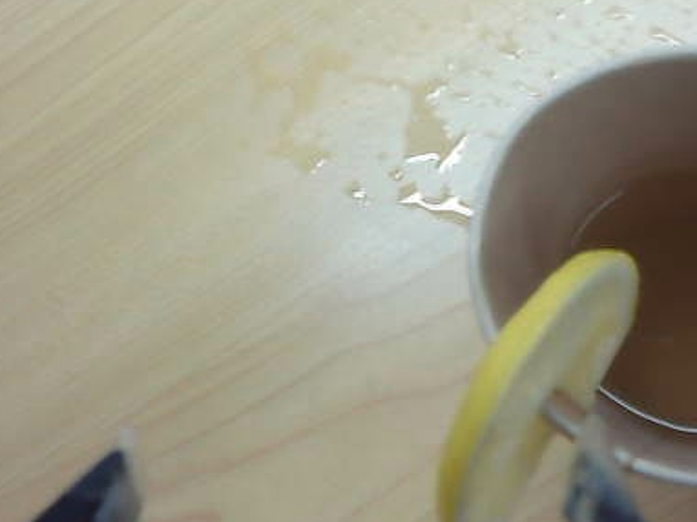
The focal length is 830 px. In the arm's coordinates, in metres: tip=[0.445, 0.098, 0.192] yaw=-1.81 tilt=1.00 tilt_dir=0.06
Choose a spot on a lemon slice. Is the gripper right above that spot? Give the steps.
Lemon slice: at (535, 417)
Where the gripper would land: (443, 497)
Gap right in the image ≈ 0.009 m
Gap up in the image ≈ 0.014 m
Image right, in the arm's axes = (cos(yaw), sin(yaw)) = (cos(-1.81), sin(-1.81)) = (-0.237, -0.972)
Image up, in the arm's axes = (-sin(yaw), cos(yaw)) = (0.972, -0.237)
Move = gap right × image right + gap up × image up = 0.009 × (-0.237, -0.972) + 0.014 × (0.972, -0.237) = (0.011, -0.012) m
New position = tip + move = (0.445, 0.098) + (0.011, -0.012) = (0.456, 0.086) m
Distance to move = √(0.011² + (-0.012)²) = 0.016 m
Lined up (within 0.02 m)? 0.016 < 0.02, so yes
